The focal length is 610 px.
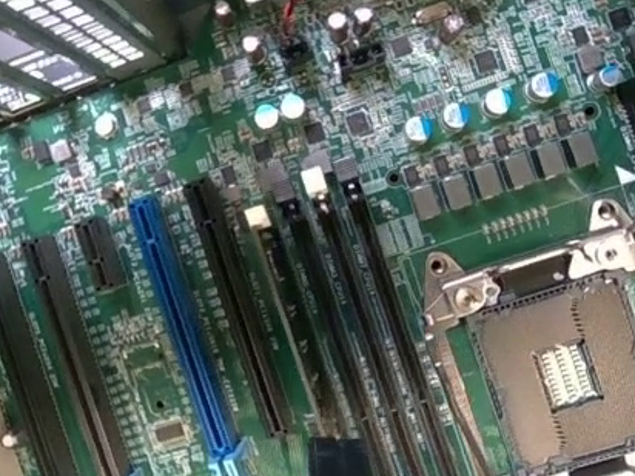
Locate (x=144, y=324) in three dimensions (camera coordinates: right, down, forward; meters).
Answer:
(-0.062, 0.031, 0.213)

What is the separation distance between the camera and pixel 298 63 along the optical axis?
20.4 centimetres

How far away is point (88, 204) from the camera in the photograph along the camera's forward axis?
0.213 metres

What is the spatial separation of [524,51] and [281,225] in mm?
99

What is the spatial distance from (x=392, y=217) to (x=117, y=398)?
11.6 centimetres

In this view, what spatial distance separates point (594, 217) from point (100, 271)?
165mm

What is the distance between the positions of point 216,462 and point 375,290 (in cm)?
7.7

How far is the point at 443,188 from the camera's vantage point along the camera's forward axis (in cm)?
20.1

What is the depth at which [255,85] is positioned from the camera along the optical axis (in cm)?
20.7

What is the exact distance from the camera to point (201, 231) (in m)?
0.199

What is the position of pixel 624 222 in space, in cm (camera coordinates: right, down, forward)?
(9.9, -0.5, 20.0)

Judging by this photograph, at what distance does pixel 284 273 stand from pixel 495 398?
81mm

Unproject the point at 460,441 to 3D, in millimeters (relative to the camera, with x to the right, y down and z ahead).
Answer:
(48, 68, 207)

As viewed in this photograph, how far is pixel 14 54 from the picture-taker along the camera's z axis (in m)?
0.165

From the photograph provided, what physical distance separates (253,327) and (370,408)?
49 millimetres

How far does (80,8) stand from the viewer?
14.8 cm

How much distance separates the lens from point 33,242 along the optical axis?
0.203m

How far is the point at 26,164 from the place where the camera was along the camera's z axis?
21.3 cm
